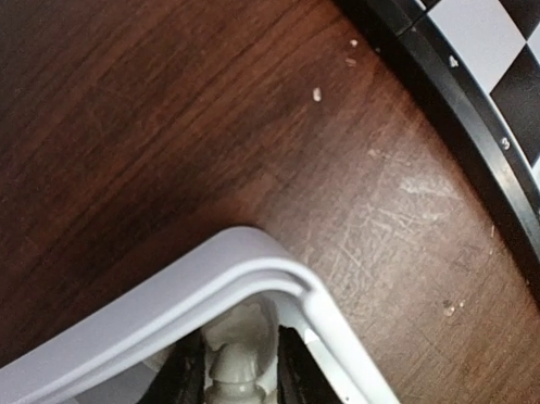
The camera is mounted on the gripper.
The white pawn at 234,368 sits 1.3 cm from the gripper's fingertips.
